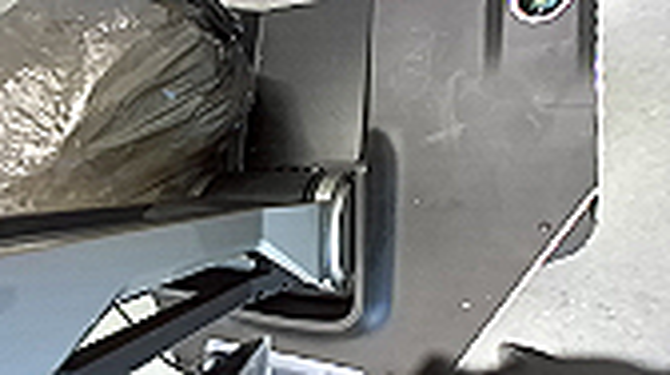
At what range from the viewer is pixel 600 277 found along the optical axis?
590 millimetres

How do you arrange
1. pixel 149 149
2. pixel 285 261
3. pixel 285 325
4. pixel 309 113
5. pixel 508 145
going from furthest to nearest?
pixel 309 113 → pixel 285 325 → pixel 508 145 → pixel 149 149 → pixel 285 261

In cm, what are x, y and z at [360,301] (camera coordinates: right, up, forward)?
(2.7, -11.7, 36.9)

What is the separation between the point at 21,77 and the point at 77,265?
0.792 feet

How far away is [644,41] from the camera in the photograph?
1.801ft

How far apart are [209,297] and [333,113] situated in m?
0.292

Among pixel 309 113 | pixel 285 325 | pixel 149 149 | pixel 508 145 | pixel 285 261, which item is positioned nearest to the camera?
pixel 285 261

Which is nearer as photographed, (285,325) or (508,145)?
(508,145)

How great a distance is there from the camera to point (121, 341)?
0.601 ft

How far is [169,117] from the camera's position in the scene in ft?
1.053

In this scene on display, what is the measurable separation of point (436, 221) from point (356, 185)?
3.64 inches

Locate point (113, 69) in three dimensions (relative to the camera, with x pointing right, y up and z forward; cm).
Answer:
(-17.4, 9.3, 28.4)

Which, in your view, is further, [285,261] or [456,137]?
[456,137]

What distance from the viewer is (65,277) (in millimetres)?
145

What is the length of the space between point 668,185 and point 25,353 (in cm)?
75.5

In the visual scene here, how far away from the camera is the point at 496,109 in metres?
0.371

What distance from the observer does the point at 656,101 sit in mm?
549

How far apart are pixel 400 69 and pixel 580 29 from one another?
174mm

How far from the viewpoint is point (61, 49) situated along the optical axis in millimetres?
291

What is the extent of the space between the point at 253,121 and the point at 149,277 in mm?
358

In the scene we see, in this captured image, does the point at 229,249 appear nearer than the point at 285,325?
Yes

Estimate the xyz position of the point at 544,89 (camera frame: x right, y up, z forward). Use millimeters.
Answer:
(208, 97, 357)

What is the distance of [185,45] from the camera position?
0.309 metres
